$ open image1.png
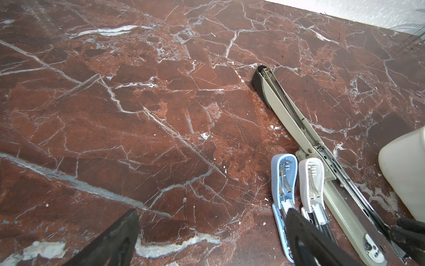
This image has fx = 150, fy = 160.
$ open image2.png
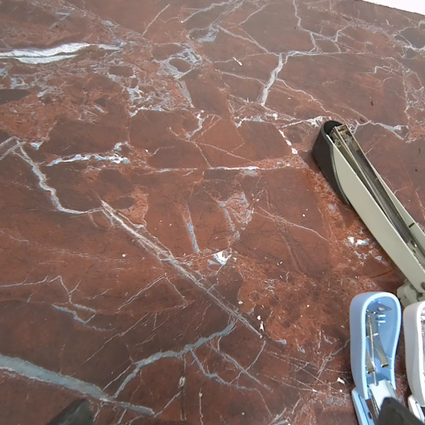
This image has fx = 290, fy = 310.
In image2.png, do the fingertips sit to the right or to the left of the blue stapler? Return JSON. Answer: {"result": "left"}
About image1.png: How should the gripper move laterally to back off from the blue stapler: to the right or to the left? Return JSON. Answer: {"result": "left"}
